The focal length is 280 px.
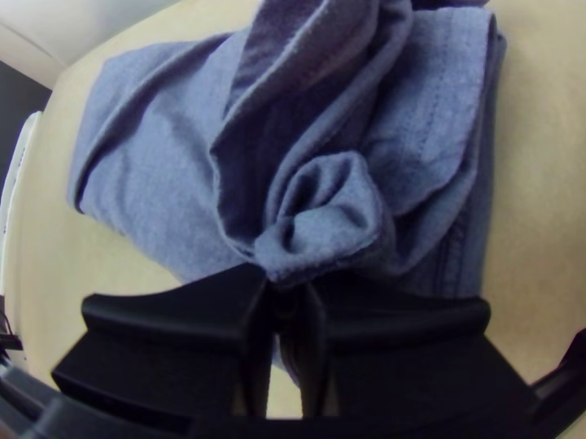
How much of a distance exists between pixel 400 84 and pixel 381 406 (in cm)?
11.0

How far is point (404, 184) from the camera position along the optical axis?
0.310 feet

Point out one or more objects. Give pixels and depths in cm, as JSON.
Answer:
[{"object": "t-shirt", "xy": [149, 154], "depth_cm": 12.9}]

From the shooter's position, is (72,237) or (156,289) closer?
(156,289)

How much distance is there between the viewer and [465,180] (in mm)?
88

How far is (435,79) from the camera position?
0.09 metres

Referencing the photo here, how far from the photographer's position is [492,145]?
0.10 m

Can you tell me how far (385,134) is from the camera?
98 mm

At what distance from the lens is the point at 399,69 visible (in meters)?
0.10

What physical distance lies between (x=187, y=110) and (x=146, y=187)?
45mm

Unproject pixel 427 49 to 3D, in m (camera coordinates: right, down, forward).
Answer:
(0.059, -0.072, 0.094)

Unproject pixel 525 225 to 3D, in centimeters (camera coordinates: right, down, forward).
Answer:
(10.4, 0.7, 9.3)

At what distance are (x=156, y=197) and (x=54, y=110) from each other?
0.57 meters

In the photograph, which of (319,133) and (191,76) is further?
(191,76)

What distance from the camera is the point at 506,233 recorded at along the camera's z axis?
0.10m

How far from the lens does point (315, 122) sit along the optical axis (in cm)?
9.4

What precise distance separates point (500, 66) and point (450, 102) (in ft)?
0.21

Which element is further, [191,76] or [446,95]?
[191,76]
